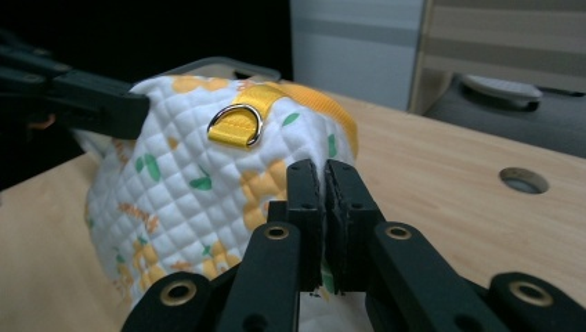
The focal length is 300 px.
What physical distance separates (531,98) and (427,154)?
59.02 inches

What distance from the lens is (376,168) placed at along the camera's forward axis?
1.290ft

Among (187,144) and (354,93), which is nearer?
(187,144)

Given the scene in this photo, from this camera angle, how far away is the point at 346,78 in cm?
149.8

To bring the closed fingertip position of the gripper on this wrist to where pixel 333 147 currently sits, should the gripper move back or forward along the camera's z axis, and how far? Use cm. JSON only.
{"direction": "forward", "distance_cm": 2.7}

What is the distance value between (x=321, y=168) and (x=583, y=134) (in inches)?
67.74

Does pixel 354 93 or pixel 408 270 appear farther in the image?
pixel 354 93

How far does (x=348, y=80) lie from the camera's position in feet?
4.918

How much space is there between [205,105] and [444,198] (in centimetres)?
29.9

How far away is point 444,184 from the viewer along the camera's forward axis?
35.9 centimetres

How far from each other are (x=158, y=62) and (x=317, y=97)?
3.655 feet

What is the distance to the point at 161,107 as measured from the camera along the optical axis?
0.479 feet

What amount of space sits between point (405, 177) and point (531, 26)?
1.110m

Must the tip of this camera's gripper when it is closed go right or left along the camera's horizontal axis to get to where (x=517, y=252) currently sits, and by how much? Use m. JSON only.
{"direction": "right", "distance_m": 0.203}

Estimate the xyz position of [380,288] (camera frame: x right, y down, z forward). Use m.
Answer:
(0.022, 0.030, 0.073)

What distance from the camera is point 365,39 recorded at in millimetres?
1350

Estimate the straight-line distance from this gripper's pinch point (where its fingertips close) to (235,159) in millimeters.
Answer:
39

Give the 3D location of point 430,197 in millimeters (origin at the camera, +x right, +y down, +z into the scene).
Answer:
(160, 35, 345)

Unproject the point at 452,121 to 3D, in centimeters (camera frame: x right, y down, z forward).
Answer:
(79.9, -22.7, 148.3)

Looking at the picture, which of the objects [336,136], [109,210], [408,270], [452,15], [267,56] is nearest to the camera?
[408,270]

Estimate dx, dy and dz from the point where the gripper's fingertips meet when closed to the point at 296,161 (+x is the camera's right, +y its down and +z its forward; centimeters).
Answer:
(-0.7, -1.0, 0.5)

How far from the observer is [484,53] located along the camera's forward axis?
117.4cm

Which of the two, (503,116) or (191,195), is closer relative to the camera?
(191,195)

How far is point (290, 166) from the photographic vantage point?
10.3 centimetres

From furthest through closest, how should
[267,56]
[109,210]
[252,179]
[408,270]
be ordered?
1. [267,56]
2. [109,210]
3. [252,179]
4. [408,270]

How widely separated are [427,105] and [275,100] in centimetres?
164.6

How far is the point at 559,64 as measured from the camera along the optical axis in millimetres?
1064
